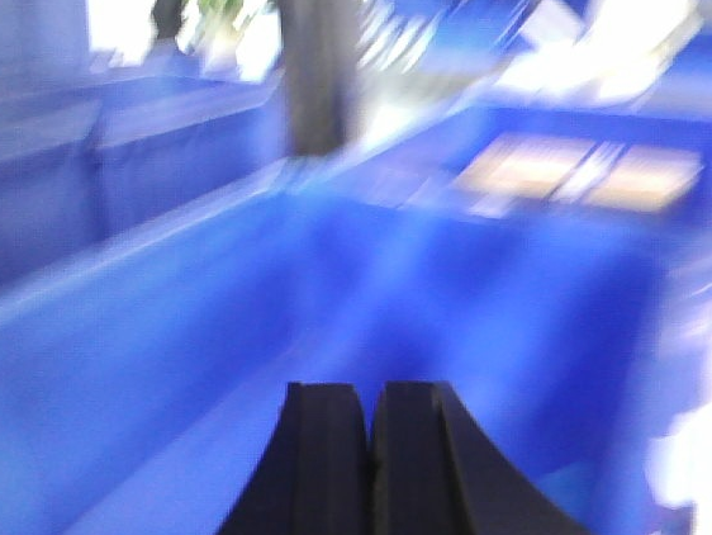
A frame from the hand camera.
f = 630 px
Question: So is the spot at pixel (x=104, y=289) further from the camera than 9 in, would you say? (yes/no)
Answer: yes

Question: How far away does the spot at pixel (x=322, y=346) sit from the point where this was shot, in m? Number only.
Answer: 0.577

